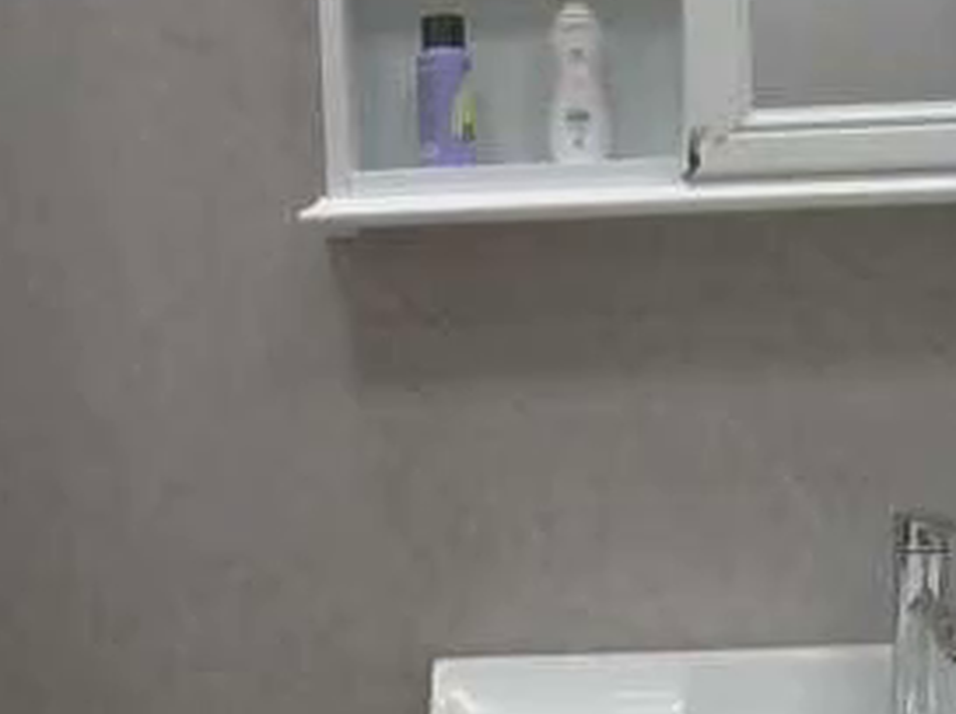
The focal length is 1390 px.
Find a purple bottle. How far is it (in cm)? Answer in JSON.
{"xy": [442, 71], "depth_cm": 102.8}
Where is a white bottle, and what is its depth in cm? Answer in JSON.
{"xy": [583, 106], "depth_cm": 104.0}
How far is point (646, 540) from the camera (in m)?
1.134
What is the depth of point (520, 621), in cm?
114.5
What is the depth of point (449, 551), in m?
1.140
